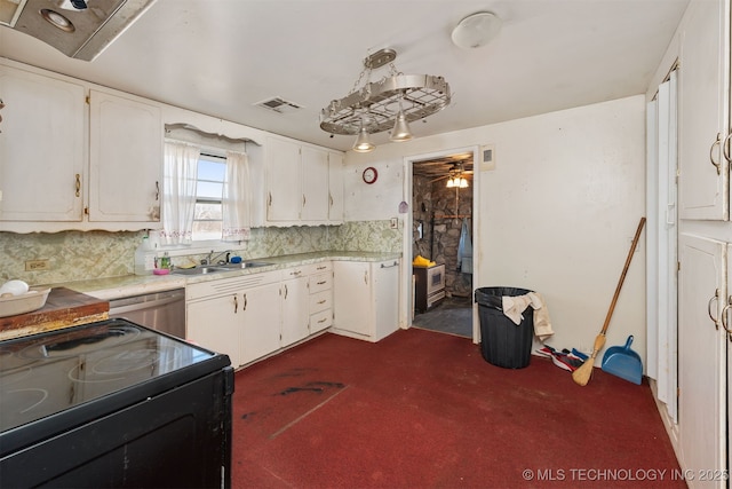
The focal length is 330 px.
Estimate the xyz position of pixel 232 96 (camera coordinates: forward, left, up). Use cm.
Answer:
(262, 106, 118)

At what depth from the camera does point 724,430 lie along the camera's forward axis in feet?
3.70

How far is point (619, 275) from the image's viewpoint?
2.80 meters

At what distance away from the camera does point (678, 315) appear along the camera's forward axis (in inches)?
69.9

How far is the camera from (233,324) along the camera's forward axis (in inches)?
111

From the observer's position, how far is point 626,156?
2.75 m

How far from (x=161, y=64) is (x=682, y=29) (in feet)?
9.63

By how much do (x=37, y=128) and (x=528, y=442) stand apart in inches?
141

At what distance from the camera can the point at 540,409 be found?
7.46 ft

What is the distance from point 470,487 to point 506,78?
2.53 meters

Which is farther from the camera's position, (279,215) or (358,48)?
(279,215)

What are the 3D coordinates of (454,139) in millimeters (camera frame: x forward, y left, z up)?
(3621, -978, 1161)

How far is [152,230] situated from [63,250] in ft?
2.00

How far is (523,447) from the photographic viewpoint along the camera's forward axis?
1896 millimetres

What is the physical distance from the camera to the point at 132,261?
2744 mm

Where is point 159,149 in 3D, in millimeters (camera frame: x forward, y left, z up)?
(2629, 1654, 761)

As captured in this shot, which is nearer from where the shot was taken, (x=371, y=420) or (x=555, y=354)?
(x=371, y=420)

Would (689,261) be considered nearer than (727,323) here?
No

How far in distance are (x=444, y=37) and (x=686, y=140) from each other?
129 centimetres

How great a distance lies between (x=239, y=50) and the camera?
1955 millimetres

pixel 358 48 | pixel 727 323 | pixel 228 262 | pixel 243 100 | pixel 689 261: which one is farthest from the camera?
pixel 228 262

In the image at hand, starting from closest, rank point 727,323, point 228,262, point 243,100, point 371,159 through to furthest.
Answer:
point 727,323 → point 243,100 → point 228,262 → point 371,159

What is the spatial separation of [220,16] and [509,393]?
119 inches
